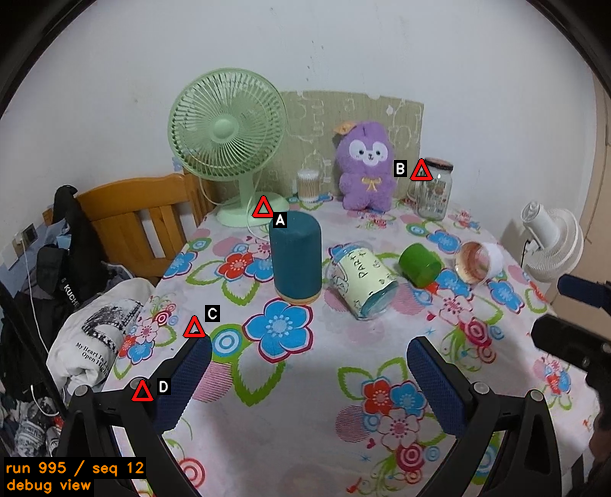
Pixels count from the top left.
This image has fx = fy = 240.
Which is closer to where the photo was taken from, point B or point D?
Point D
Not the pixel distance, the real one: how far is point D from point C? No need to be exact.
0.23 m
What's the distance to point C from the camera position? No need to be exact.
0.27 m
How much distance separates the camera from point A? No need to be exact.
0.51 m
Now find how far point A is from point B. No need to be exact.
0.44 m
